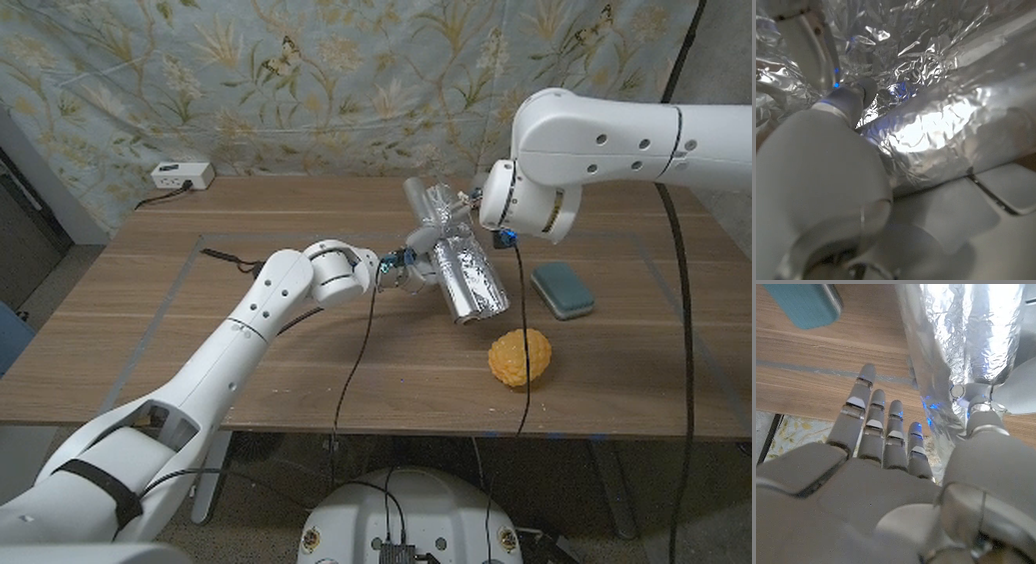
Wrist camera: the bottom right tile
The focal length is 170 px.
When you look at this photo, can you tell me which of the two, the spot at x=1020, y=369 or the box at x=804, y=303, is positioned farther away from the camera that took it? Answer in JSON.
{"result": "box at x=804, y=303"}
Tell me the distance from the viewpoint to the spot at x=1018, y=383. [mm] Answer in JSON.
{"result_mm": 137}
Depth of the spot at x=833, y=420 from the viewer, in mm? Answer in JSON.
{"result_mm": 652}
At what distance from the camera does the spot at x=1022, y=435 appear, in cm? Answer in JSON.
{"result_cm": 50.7}
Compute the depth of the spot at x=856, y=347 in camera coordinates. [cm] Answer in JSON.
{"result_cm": 35.8}
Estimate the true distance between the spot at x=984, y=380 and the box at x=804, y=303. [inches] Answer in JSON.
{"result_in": 10.0}
